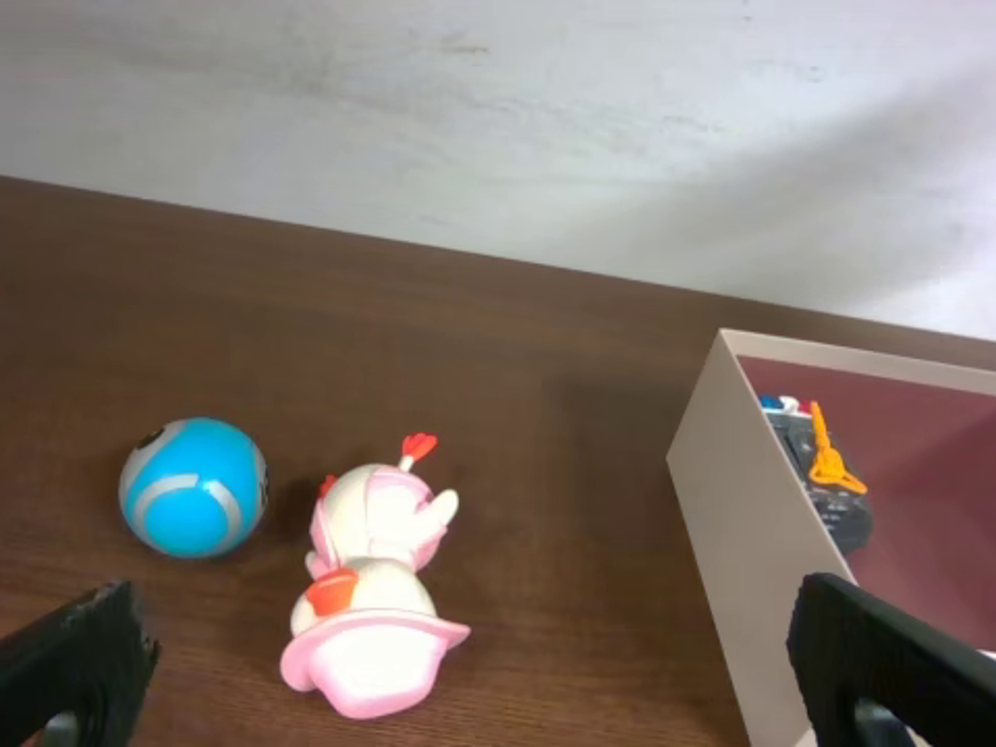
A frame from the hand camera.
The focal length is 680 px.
1. Judging by the image, how wide do you think the blue ball is? Round it.
Approximately 5 centimeters.
2. Say the depth of the blue ball. Round it.
Approximately 27 centimeters.
